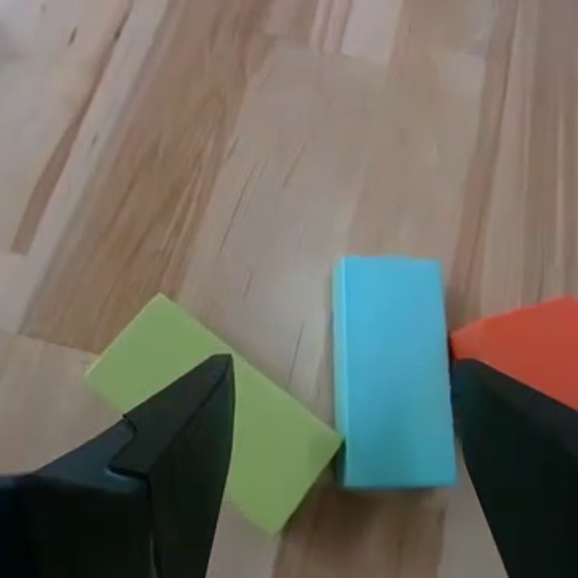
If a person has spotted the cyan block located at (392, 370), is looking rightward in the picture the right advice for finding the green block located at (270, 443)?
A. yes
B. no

B.

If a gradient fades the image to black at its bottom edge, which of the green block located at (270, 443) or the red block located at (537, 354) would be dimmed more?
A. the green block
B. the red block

A.

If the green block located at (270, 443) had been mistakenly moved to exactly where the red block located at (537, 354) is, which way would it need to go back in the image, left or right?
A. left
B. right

A.

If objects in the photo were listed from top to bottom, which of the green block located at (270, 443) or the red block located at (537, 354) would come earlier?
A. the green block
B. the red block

B.

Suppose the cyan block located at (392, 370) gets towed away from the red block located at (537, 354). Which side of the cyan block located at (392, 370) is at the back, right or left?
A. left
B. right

B.

